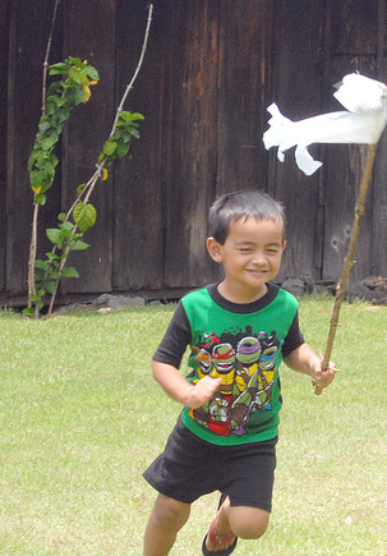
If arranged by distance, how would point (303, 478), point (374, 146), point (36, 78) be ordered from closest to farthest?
1. point (374, 146)
2. point (303, 478)
3. point (36, 78)

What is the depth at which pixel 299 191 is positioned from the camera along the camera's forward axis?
10634 millimetres

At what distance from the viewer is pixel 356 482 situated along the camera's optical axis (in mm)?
4956

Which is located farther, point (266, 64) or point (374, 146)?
point (266, 64)

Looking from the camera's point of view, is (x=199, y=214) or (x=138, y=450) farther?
(x=199, y=214)

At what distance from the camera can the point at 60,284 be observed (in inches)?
384

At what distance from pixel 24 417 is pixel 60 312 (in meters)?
3.35

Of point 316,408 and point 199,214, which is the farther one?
point 199,214

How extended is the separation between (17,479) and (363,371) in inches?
114

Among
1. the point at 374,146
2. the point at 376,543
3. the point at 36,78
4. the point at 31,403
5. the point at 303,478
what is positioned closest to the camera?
the point at 374,146

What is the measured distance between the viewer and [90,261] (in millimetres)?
9845

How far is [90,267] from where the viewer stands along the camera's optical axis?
984cm

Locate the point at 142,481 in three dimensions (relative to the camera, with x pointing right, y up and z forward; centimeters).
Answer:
(-22, -89, 500)

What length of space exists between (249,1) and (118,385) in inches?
188

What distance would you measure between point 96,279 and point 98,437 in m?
4.31

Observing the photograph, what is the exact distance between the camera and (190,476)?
11.7ft

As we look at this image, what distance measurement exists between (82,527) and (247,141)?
6.46 meters

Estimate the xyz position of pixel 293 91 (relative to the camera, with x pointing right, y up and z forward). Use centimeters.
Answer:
(91, 170, 1052)

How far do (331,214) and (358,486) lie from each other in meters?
6.04

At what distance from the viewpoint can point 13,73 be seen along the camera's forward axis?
933 centimetres

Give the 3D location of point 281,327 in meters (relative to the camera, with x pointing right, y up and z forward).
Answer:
(0.27, -0.15, 3.56)

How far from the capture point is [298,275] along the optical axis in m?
10.7

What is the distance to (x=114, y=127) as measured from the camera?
9.10 meters
